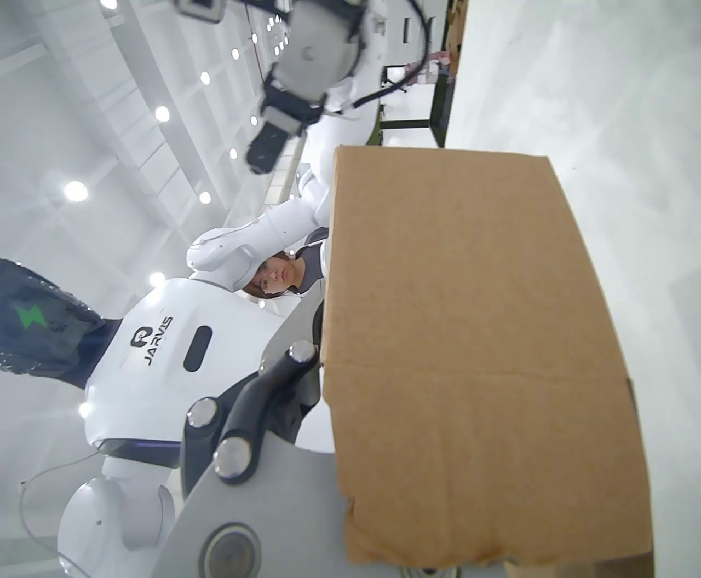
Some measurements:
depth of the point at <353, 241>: 3 inches
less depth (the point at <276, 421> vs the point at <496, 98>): the point at <276, 421>
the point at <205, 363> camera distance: 15 inches
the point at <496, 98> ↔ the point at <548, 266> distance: 16 inches
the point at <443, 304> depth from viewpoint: 3 inches
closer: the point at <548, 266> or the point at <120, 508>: the point at <548, 266>
